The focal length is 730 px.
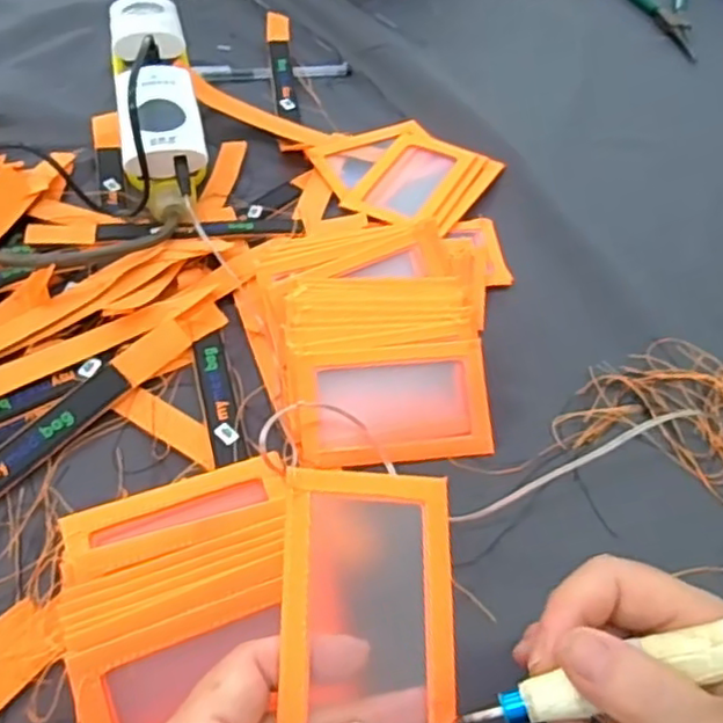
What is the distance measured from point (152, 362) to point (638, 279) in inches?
12.89

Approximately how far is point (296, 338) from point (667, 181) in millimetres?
355

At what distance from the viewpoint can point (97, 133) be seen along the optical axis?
1.769 ft

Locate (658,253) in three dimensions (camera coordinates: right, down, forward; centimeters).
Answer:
(21.1, -7.8, 52.7)

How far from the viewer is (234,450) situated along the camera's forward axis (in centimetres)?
38.6

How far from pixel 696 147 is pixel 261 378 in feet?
1.415

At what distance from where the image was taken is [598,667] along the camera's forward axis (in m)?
0.236

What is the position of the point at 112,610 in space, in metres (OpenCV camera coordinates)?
(-0.103, 0.102, 0.303)

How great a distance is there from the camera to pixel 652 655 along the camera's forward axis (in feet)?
0.798

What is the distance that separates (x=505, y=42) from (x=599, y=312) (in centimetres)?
33.7

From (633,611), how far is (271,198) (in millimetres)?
370

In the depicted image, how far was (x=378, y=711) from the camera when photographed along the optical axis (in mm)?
262

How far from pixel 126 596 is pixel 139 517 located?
4.5cm

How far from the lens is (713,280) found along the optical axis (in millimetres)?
519

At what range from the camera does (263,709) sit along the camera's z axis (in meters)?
0.250

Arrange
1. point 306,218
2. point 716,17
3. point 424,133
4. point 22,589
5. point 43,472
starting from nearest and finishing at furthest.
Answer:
point 22,589
point 43,472
point 306,218
point 424,133
point 716,17

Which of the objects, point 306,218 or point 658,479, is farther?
point 306,218

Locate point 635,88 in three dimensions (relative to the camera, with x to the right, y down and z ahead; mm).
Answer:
(246, -247, 656)

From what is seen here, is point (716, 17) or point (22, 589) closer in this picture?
point (22, 589)

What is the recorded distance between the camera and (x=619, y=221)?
535 mm

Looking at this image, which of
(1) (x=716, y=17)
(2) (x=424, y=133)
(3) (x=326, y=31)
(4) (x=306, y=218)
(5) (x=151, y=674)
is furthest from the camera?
(1) (x=716, y=17)

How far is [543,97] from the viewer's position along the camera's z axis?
62.8cm
